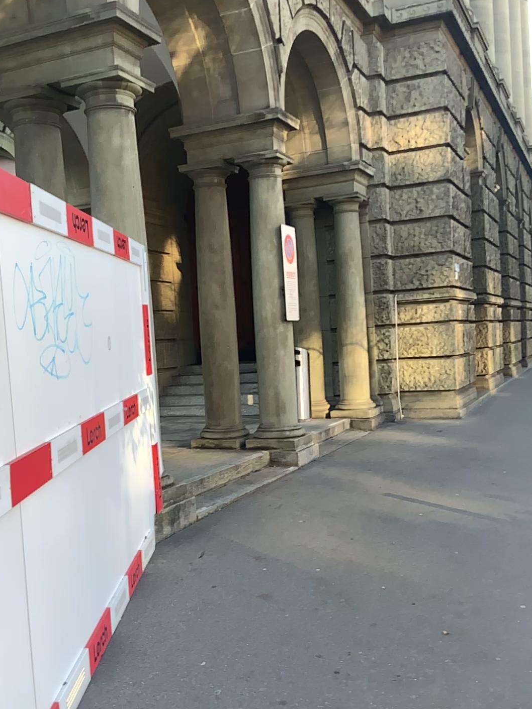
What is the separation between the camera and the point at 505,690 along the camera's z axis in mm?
3267

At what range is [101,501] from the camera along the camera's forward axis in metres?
3.99

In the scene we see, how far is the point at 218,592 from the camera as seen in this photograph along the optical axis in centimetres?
458

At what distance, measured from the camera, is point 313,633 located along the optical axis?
3912 millimetres

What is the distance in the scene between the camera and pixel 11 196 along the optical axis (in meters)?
2.82

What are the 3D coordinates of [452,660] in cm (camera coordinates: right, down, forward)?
(84, 137, 356)

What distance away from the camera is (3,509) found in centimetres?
254

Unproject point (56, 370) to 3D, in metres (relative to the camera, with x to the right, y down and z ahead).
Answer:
(-0.87, 0.06, 3.29)

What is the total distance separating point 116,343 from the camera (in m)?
4.37

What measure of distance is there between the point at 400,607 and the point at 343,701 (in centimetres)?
109

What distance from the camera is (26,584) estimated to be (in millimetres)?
2741

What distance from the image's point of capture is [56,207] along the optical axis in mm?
3417

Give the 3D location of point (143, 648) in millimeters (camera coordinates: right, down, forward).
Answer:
(-593, 1423, 3801)
